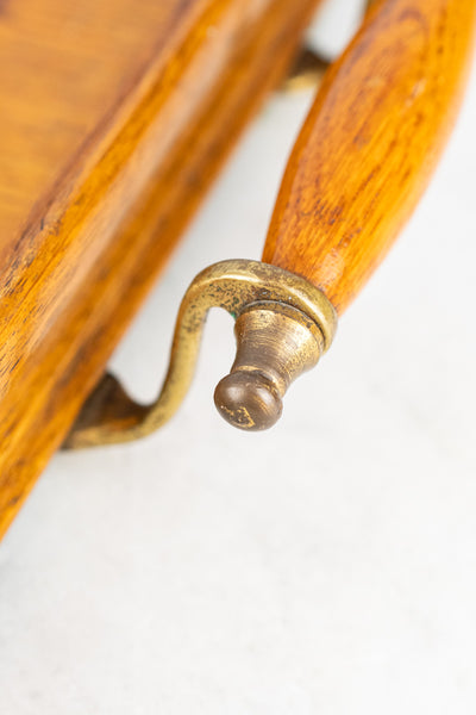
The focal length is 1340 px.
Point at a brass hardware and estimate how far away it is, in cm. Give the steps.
Location: (260, 319)
Edge pixels: (64, 446), (321, 293)
Apparent size = sqrt((321 - 64)**2 + (446 - 293)**2) = 299 px
Real size ~ 5.3 cm
Distance from the camera = focal length * real size / apparent size = 1340 * 5.3 / 299 = 23.8 cm
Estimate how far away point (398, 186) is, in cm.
26.0
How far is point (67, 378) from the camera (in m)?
0.286
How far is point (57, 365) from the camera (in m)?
0.277
